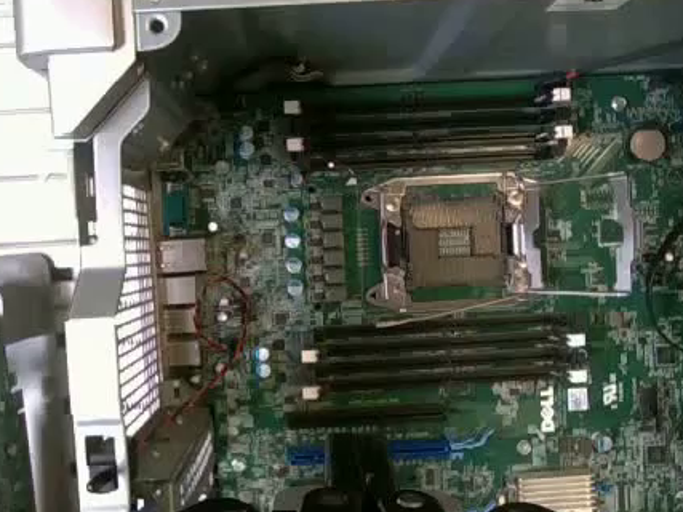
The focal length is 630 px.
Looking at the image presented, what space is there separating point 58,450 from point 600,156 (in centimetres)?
36.3

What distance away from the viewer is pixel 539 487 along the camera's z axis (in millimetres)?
362

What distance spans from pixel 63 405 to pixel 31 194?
12.9 centimetres

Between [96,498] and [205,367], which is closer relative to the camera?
[96,498]

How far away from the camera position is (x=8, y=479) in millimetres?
328

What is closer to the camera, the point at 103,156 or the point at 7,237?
the point at 103,156

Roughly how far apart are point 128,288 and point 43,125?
161 mm

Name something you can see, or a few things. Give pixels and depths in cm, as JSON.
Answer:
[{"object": "motherboard", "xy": [597, 340], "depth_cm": 36.8}]

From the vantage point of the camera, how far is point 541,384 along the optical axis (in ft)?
1.204

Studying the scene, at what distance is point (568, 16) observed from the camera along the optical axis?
0.272 meters

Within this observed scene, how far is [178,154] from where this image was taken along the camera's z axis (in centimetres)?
33.3

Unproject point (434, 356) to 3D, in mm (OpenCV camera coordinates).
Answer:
(53, 57, 361)

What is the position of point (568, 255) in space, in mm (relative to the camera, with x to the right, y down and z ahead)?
(130, 0, 367)

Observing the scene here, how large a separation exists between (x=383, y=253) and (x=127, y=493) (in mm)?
195

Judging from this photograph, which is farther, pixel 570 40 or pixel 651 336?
pixel 651 336

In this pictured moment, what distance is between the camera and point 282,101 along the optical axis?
0.357 metres

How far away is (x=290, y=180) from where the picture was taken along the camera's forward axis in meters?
0.358

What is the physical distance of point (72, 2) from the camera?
20.5 centimetres
